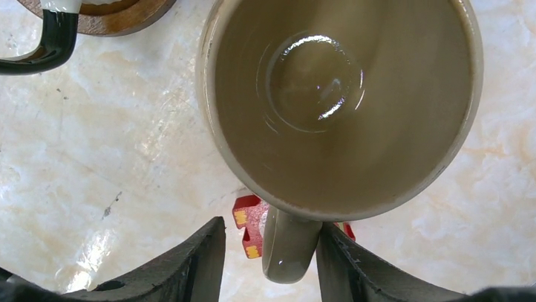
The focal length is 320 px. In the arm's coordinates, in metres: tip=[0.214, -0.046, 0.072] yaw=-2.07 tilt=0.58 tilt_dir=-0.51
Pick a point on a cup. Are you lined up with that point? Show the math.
Cup: at (340, 79)
Where the gripper would land: (270, 225)
Gap right in the image: about 0.036 m
Gap up in the image: about 0.065 m
Image right, in the arm's axes = (cos(yaw), sin(yaw)) = (cos(-2.07), sin(-2.07)) = (-0.479, -0.878)
Image up, in the arm's axes = (-sin(yaw), cos(yaw)) = (0.878, -0.479)
Move = gap right * image right + gap up * image up = 0.036 * (-0.479, -0.878) + 0.065 * (0.878, -0.479) = (0.040, -0.063) m
Goal = tip + move = (0.214, -0.046) + (0.040, -0.063) = (0.254, -0.109) m
Distance to move = sqrt(0.040^2 + (-0.063)^2) = 0.075 m
Lined up (within 0.02 m)? 0.075 >= 0.02, so no
